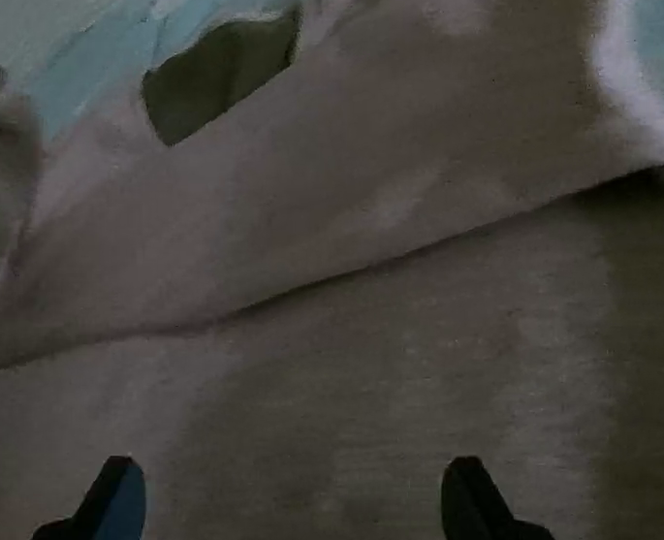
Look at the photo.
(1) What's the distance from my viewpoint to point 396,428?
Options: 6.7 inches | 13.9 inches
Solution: 6.7 inches
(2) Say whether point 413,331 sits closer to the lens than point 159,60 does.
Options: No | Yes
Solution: Yes
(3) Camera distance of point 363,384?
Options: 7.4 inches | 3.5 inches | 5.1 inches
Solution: 7.4 inches
